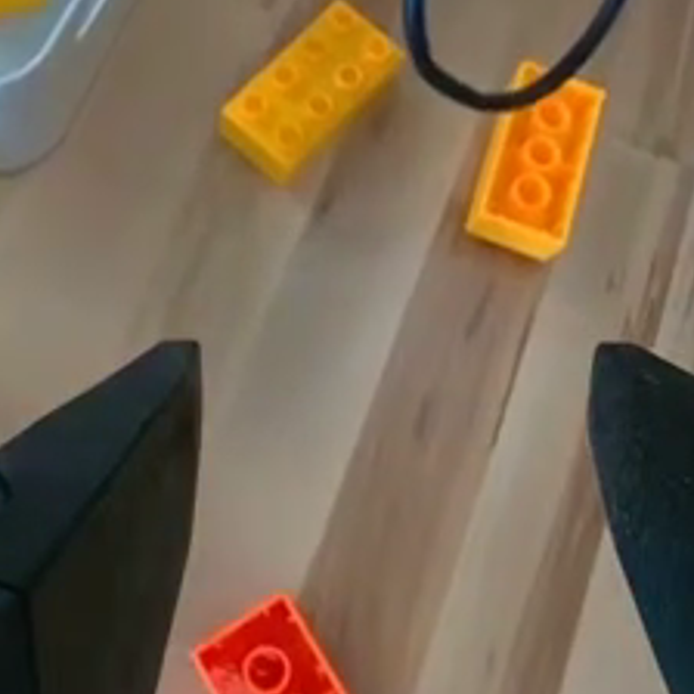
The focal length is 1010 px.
**Question:** If the yellow brick seen at x=336, y=66 were pulled directly toward the orange block seen at x=543, y=134, would it move to the left or right in the image?
**Answer:** right

**Question:** Would moving the yellow brick seen at x=336, y=66 a bit to the left, as the camera sees it, bring it sideways closer to the orange block seen at x=543, y=134?
**Answer:** no

